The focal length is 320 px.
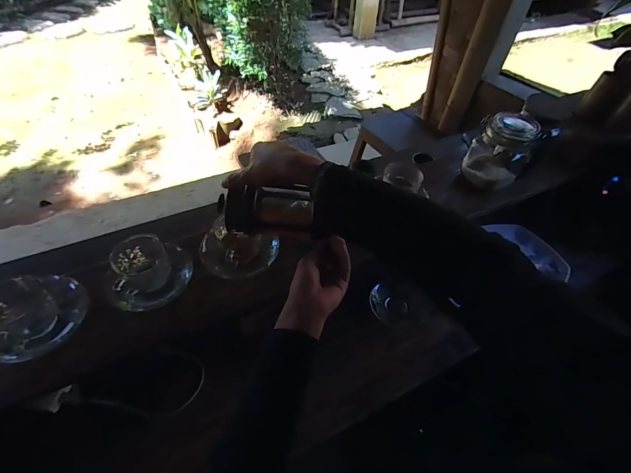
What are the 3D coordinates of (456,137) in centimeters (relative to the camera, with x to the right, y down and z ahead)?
(54.2, -37.9, 122.1)

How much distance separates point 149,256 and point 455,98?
1.434 m

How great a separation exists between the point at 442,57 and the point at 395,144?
0.414 meters

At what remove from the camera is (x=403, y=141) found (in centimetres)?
155.1

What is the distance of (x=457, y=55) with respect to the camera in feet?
4.547

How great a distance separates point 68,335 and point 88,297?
61 mm

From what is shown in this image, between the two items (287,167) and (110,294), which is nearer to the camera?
(287,167)

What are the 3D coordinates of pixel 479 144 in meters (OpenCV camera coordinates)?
(0.376, -0.211, 0.728)

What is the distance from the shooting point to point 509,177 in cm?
72.9

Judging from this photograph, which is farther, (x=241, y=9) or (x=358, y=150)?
(x=241, y=9)

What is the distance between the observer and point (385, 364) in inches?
23.36

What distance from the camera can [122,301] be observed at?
498mm

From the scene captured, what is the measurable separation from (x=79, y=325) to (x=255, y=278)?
277mm

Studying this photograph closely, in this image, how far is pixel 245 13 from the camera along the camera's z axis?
2.325 meters

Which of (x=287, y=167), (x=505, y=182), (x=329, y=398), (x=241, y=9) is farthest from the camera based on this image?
(x=241, y=9)

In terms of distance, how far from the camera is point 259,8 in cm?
237.0

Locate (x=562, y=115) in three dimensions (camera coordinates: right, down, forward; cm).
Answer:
(63.0, -30.7, 80.9)

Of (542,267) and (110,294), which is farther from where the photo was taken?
(542,267)

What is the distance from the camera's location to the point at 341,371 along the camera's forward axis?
1.973 ft

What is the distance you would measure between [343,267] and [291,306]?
0.101m

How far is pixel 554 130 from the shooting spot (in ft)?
2.333

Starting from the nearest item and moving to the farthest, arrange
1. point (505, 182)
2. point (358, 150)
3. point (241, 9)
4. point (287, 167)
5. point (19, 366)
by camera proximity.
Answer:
point (287, 167), point (19, 366), point (505, 182), point (358, 150), point (241, 9)

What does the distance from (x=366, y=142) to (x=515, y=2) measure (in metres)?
0.705
